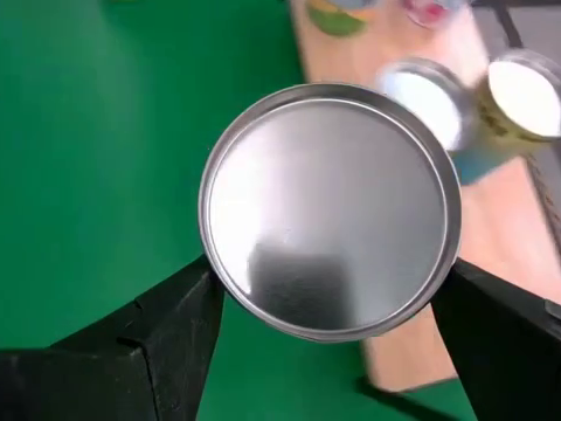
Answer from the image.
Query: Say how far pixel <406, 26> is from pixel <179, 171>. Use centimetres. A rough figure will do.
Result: 27 centimetres
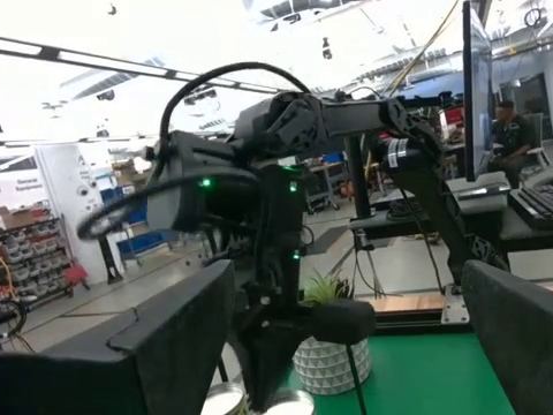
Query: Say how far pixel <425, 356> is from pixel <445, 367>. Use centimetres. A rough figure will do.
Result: 5 centimetres
